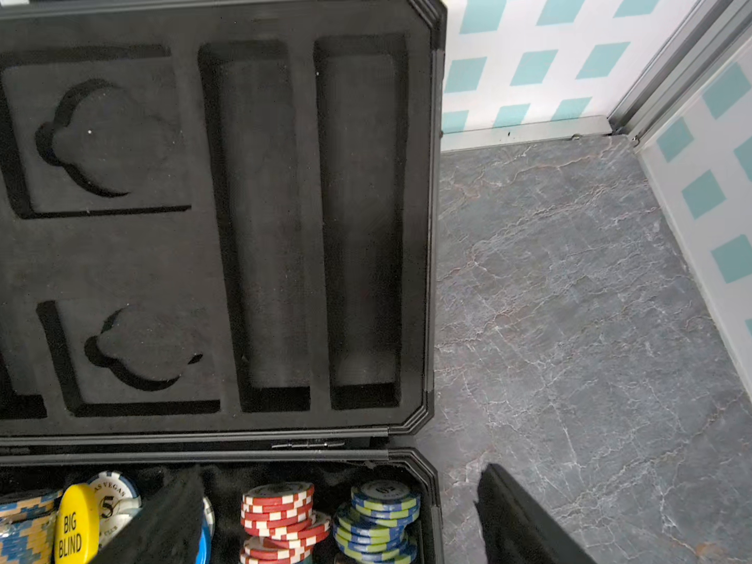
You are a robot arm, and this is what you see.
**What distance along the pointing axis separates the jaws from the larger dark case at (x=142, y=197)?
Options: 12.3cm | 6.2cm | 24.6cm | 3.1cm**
12.3cm

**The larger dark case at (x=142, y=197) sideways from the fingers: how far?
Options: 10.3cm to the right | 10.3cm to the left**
10.3cm to the left

